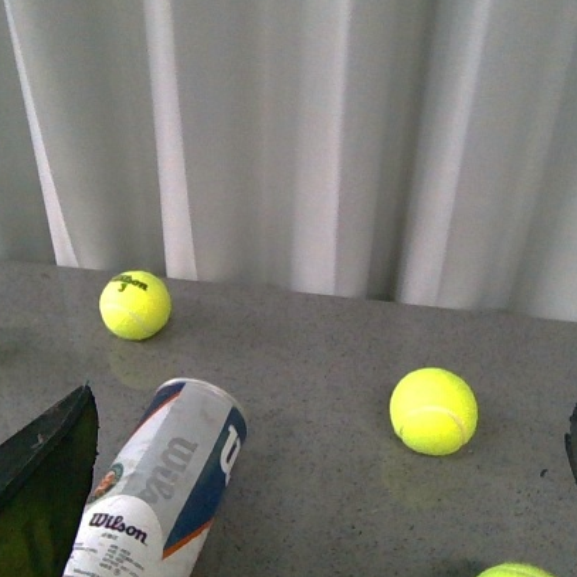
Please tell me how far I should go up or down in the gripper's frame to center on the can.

8.1 in down

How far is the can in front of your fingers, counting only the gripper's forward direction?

~5.4 in

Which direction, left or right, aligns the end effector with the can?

left

